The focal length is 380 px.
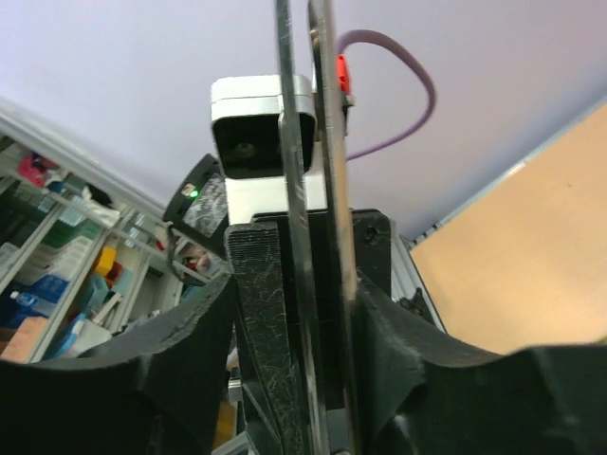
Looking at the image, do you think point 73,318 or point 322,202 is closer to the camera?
point 322,202

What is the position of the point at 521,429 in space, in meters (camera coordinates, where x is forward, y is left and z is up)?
(0.035, -0.021, -0.019)

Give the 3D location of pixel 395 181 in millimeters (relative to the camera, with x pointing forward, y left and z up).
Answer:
(842, -201, 109)

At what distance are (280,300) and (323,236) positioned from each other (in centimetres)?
3.6

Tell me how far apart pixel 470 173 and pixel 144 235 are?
226.5 cm

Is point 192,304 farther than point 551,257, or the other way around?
point 551,257

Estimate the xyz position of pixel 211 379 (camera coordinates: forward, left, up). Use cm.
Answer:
(10.3, 2.6, -4.1)

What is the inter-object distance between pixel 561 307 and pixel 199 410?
642 mm

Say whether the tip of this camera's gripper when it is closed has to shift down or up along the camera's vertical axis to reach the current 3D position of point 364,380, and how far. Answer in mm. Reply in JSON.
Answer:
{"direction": "down", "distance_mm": 23}

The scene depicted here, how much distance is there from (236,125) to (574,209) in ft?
2.277

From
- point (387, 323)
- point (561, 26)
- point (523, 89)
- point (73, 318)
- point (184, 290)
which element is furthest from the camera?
point (184, 290)

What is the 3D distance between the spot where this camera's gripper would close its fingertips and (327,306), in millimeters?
31

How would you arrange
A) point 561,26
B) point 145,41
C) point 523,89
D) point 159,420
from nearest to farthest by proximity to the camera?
1. point 159,420
2. point 145,41
3. point 561,26
4. point 523,89

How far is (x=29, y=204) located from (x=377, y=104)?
7.688ft

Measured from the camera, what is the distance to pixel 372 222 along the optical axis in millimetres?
158

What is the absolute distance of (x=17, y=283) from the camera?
1.949 metres

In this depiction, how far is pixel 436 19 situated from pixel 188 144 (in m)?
0.503

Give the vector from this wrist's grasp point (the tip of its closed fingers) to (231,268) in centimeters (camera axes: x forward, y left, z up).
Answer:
(0.1, 2.4, 0.4)

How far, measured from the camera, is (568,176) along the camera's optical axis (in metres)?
0.680

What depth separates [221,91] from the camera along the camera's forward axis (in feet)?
0.479

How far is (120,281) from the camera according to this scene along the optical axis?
2325 mm

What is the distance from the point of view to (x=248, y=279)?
0.150m

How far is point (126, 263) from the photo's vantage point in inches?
95.94

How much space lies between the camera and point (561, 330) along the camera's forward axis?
0.555 metres

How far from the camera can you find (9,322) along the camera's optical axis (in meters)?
1.813

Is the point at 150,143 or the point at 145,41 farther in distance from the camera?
the point at 150,143

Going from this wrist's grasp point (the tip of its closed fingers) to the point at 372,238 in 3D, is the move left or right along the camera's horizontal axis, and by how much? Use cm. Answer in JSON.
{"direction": "right", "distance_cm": 3.3}
